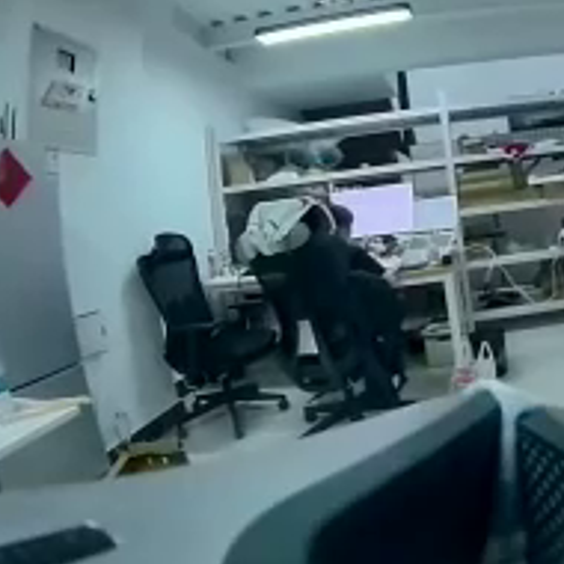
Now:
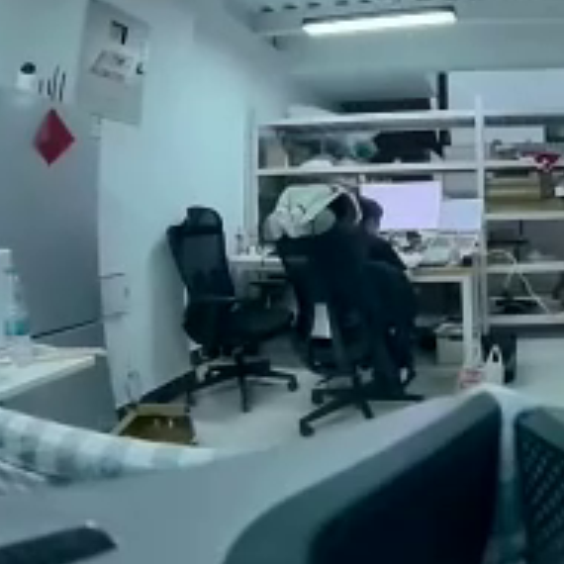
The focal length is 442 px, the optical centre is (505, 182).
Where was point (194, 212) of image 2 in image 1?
[162, 239]
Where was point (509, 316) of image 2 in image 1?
[494, 309]
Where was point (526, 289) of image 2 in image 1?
[508, 281]
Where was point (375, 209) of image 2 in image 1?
[347, 216]
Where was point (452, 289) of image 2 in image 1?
[435, 289]
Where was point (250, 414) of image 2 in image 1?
[244, 440]
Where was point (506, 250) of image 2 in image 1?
[483, 244]
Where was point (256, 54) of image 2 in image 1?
[210, 70]
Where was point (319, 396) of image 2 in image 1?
[312, 413]
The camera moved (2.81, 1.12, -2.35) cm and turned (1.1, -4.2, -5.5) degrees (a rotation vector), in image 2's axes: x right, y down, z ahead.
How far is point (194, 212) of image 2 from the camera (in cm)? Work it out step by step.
Same point in image 1: (162, 239)
Lens distortion: too large to triangulate
Estimated depth ~ 232.0 cm
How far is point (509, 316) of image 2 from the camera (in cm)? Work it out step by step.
Same point in image 1: (494, 309)
Lens distortion: small
With the camera's turn undone = (494, 309) rotated by (-1.1, 4.2, 5.5) degrees = (514, 318)
Disparity in x = 514 - 509 = 5 px, too small to triangulate
Estimated depth ~ 350.0 cm
